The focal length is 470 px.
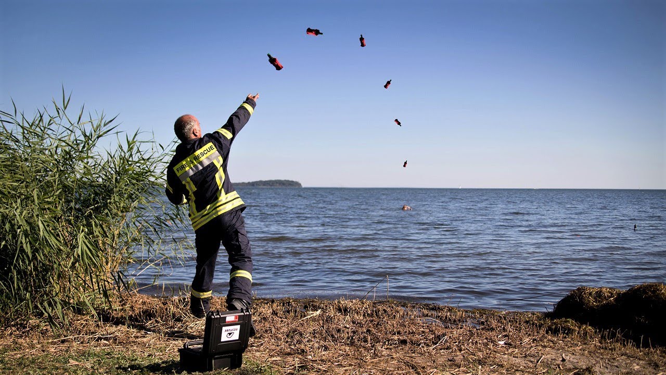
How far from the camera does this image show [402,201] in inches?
2350

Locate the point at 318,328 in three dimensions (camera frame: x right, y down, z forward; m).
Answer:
(-0.14, 1.36, 4.55)

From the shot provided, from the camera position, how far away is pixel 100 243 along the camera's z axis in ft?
15.8

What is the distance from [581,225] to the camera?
2333cm

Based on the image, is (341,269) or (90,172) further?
(341,269)

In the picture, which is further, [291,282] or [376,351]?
[291,282]

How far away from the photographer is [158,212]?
221 inches

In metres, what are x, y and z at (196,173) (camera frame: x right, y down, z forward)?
(-1.18, -0.12, 4.09)

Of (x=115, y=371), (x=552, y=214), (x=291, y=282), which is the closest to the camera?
(x=115, y=371)

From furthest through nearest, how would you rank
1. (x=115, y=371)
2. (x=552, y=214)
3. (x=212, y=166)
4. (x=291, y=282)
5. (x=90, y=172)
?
(x=552, y=214), (x=291, y=282), (x=90, y=172), (x=212, y=166), (x=115, y=371)

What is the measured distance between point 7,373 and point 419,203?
50369 mm

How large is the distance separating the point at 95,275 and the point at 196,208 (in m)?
1.39

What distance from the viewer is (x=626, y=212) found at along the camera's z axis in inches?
1446

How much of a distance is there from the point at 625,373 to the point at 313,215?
1081 inches

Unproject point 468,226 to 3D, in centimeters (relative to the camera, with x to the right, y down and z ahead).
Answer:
(628, 183, 2202)

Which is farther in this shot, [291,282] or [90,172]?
[291,282]

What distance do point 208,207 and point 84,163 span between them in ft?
5.49

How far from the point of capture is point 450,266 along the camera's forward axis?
10.9m

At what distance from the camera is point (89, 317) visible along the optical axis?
4.61 m

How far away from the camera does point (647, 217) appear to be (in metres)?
30.0

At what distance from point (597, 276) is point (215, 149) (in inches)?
360

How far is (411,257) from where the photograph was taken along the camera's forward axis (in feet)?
40.3

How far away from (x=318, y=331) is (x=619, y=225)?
2399 cm
